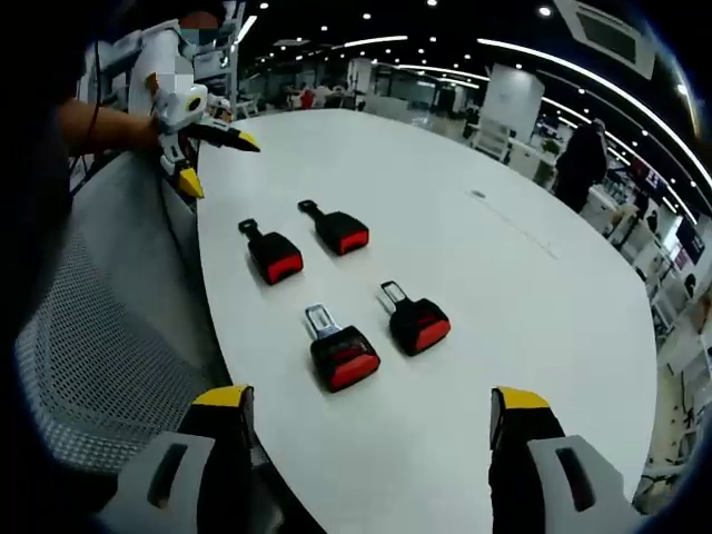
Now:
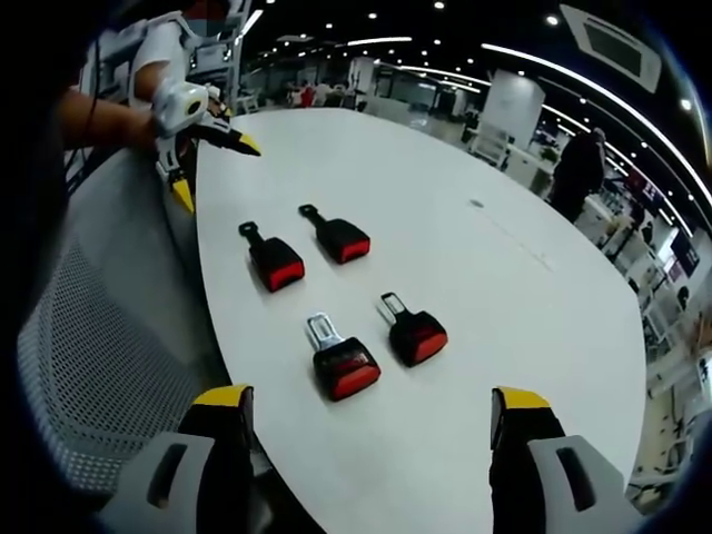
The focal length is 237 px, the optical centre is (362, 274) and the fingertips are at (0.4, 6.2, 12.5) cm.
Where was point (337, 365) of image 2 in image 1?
[335, 354]
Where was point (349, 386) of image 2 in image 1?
[348, 375]
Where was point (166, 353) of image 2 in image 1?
[166, 345]
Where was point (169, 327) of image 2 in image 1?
[170, 321]
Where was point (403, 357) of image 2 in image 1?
[404, 346]
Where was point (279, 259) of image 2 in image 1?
[278, 253]
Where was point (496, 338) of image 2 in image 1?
[501, 325]
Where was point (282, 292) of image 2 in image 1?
[280, 284]
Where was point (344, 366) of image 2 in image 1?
[342, 355]
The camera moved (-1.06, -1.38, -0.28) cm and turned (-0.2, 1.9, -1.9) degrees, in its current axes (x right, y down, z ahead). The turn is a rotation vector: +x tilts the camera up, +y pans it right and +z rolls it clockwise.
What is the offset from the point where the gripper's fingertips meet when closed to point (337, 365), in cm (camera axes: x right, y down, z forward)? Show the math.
Match in image 1: (335, 354)
Lens distortion: small
With the camera's turn undone = (335, 354) rotated by (0.2, -1.9, 1.9) degrees = (324, 352)
Parallax in x = 324 - 337 = -13 px
Pixels from centre = 324 - 362 = -38 px
Depth = (focal length * move right - pixels from centre * move ahead) / parallax = (237 * (-1.06) - (-38) * (-0.28)) / (-13) = (-251.22 - 10.64) / (-13) = -261.86 / (-13) = 20.1 cm
Right of the camera ~ -2.3 cm
Down from the camera ~ 8.2 cm
Offset = (right, down, depth) - fingertips = (-2.3, 8.2, 20.1) - (0.4, 6.2, 12.5) = (-2.7, 2.0, 7.6) cm
If I closed now, would that point be between the fingertips? no
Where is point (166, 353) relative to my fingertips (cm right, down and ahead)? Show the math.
Match in image 1: (166, 345)
Lens distortion: too large to triangulate
Depth by eye ~ 16.2 cm
Right of the camera ~ -19.3 cm
Down from the camera ~ 7.7 cm
Offset = (right, down, depth) - fingertips = (-19.3, 7.7, 16.2) - (0.4, 6.2, 12.5) = (-19.7, 1.5, 3.7) cm
If I closed now, would that point be between the fingertips? no
